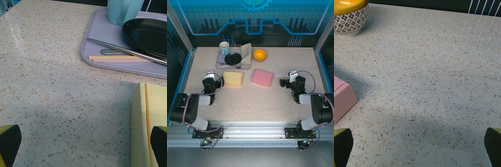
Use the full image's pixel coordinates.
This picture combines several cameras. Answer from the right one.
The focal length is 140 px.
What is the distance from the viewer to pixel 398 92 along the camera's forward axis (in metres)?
0.208

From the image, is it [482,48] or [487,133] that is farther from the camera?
[482,48]

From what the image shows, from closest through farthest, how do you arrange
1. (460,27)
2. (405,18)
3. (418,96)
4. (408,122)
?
1. (408,122)
2. (418,96)
3. (460,27)
4. (405,18)

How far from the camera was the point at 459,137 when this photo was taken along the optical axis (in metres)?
0.167

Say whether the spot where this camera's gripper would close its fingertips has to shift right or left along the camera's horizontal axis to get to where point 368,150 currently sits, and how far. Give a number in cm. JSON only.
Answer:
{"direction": "left", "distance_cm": 5.8}

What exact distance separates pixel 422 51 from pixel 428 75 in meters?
0.064

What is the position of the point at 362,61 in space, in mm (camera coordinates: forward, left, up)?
(251, 103, 41)

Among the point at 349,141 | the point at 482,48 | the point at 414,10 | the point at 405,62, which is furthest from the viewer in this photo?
the point at 414,10

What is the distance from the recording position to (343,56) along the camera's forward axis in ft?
0.848

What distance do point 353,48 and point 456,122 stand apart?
23.7cm

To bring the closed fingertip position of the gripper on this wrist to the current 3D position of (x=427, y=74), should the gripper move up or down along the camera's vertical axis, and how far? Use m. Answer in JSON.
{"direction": "up", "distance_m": 0.051}

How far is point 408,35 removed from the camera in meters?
0.308

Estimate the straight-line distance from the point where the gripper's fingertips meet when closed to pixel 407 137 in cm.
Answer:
8.0

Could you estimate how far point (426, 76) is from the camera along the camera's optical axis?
22.9 centimetres

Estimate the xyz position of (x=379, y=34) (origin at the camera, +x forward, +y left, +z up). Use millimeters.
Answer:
(310, 87, 112)

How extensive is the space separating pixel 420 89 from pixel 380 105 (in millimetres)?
64

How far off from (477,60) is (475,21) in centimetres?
16.1

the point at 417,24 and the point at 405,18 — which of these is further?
the point at 405,18

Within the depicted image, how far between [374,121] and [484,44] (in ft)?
0.870

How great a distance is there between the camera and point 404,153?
15.4 centimetres

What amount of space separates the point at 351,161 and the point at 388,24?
0.303 meters

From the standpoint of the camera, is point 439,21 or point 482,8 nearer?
point 439,21

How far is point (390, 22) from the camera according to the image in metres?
0.345

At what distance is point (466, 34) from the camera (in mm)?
314

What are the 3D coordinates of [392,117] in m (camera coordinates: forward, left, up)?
(0.181, 0.034, -0.046)

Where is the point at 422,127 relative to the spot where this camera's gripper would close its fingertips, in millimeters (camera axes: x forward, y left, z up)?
(81, -5, -20)

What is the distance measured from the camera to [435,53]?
0.269 meters
